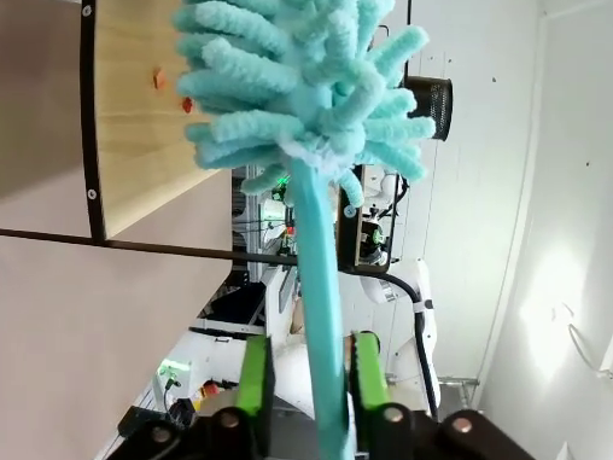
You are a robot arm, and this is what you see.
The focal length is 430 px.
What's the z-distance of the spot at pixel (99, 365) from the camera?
0.56 meters

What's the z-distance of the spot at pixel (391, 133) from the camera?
0.14 meters

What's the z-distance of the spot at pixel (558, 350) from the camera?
2.91 meters

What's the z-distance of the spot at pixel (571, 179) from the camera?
2.97 meters

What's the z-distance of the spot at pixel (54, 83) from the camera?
0.42 meters

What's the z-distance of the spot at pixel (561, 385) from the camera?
2.75 meters

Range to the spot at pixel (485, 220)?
3.92 meters

